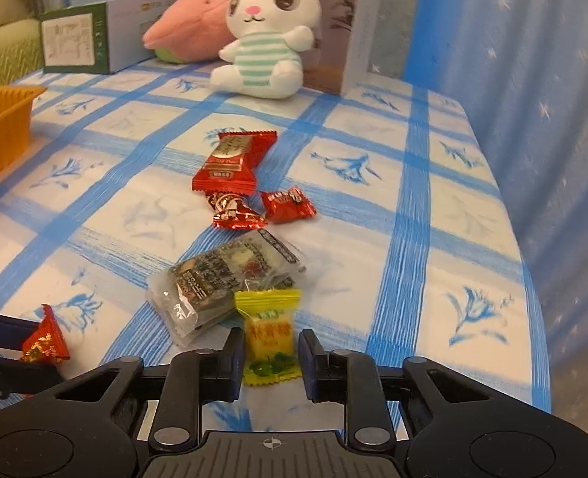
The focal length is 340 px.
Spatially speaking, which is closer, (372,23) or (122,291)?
(122,291)

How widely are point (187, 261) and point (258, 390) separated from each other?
0.261 ft

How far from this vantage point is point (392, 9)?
494 millimetres

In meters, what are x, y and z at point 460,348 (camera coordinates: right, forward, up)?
(0.101, 0.181, -0.064)

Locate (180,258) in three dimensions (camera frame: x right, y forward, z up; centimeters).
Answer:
(-7.1, 20.7, -1.2)

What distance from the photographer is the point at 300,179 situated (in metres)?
0.275

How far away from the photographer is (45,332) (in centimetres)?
13.2

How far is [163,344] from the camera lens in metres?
0.164

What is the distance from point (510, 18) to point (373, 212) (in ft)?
1.613

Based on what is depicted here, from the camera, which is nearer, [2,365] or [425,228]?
[2,365]

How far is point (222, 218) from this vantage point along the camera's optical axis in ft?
0.719

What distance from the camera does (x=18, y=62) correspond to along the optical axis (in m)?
0.822

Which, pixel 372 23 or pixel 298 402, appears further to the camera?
pixel 372 23

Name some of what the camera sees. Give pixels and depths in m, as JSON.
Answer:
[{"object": "pink plush", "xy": [186, 25], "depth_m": 0.422}, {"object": "yellow candy", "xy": [270, 342], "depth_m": 0.137}, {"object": "large red packet", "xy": [234, 161], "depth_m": 0.242}, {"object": "plush rabbit", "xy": [268, 44], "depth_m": 0.345}]

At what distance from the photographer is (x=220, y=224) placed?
0.724ft

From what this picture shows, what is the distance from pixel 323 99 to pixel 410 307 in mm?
312

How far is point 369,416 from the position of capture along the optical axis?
0.063m

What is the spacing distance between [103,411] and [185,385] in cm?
2.1
